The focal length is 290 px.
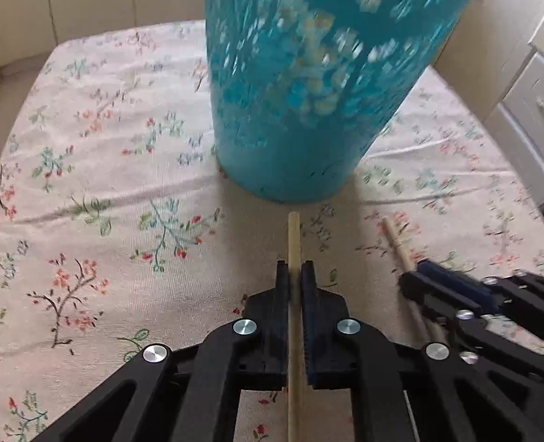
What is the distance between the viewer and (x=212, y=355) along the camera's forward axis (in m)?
0.07

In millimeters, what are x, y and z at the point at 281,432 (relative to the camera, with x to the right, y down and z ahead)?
(3, 105, 115)

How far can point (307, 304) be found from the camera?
0.317 ft

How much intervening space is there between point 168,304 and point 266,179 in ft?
0.29

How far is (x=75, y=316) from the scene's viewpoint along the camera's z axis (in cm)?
12.3

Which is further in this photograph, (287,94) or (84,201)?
(84,201)

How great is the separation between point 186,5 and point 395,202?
3.654 feet

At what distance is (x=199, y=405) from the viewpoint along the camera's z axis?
0.05m

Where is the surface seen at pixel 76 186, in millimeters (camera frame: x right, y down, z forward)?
(-131, -20, 161)

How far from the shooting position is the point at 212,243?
0.16 m

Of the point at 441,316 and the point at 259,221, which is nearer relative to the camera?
the point at 441,316

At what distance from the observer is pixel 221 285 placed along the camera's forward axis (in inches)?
5.94

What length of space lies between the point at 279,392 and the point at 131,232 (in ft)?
0.39

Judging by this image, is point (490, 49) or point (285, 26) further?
point (490, 49)

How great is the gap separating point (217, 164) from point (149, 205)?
2.11 inches

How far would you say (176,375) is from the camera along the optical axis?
6.9cm

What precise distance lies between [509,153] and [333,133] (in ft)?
2.91

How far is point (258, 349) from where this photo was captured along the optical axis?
0.08 metres

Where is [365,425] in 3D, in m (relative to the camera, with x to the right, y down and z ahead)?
(0.018, 0.043, 0.047)

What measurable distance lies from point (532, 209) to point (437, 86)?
19.9cm

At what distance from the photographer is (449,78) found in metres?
0.83

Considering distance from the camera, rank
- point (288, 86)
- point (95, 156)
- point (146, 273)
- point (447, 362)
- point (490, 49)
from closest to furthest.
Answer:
point (447, 362) < point (288, 86) < point (146, 273) < point (95, 156) < point (490, 49)

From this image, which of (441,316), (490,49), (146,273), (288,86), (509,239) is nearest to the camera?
(288,86)
